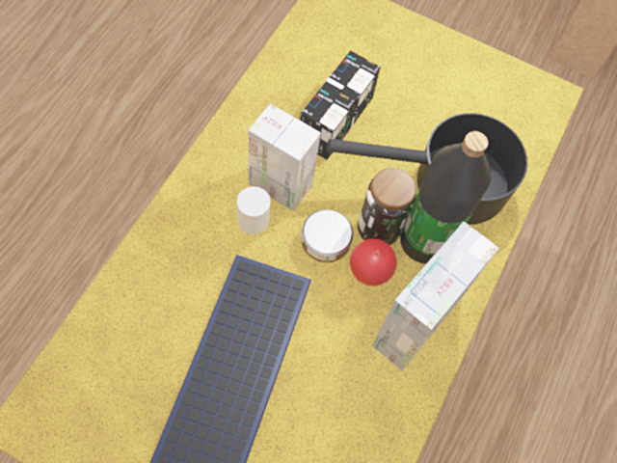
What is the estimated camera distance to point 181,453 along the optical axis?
1.047 metres

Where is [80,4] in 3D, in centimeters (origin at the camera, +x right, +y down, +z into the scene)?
(-76.3, -75.9, 244.0)

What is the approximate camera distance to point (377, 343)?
1.130 m

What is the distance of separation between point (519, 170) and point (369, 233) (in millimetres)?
284

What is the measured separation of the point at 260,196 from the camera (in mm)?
1178

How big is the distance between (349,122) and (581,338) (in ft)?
3.763

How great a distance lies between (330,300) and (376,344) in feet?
0.349

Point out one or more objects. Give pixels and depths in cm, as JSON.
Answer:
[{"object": "bottle", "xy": [446, 197], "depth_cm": 102.2}, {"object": "can", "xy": [327, 235], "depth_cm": 119.3}]

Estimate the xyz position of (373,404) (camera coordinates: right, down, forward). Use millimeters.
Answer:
(99, 264, 1114)

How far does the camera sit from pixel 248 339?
112.7 centimetres

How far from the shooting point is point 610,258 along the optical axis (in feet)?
7.116

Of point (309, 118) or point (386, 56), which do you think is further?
point (386, 56)

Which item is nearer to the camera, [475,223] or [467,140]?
[467,140]

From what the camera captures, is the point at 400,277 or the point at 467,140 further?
the point at 400,277

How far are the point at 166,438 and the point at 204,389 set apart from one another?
88mm

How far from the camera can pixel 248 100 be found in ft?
4.393

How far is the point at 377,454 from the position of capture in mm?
1082

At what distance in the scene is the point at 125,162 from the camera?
219.2 centimetres
